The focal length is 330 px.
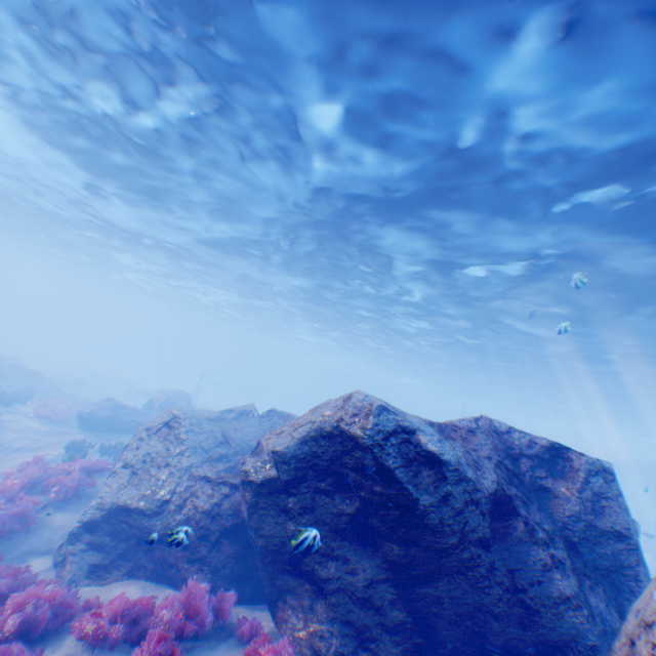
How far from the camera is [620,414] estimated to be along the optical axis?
115 ft

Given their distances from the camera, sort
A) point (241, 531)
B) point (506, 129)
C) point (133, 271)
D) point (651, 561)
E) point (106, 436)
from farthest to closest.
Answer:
point (133, 271), point (651, 561), point (106, 436), point (506, 129), point (241, 531)

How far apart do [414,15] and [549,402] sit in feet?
146

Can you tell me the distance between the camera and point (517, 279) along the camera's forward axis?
15.0m

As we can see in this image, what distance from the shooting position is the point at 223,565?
6.68 m

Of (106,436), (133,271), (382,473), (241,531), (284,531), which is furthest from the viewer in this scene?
(133,271)

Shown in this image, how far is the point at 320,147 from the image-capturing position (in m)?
10.7

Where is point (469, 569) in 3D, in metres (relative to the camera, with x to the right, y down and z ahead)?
(1.94, 3.29, 4.47)

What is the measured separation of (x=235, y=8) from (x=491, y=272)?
1310cm

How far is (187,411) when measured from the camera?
9.95 meters

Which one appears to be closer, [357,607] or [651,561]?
[357,607]

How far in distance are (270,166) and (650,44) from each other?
10.4 metres

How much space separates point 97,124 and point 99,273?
39.7 meters

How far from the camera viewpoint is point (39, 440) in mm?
14852

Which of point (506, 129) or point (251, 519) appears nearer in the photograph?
point (251, 519)

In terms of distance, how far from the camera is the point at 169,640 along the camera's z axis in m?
4.48

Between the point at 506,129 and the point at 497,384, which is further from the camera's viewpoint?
the point at 497,384

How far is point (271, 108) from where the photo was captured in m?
9.78

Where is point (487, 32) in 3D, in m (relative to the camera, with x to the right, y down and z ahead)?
(3.14, -5.83, 6.46)

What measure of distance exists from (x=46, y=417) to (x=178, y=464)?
1540 centimetres

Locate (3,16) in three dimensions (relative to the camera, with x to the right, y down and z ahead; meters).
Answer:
(-9.36, -8.97, 9.46)

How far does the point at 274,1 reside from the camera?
7047 mm

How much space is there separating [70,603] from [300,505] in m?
4.17
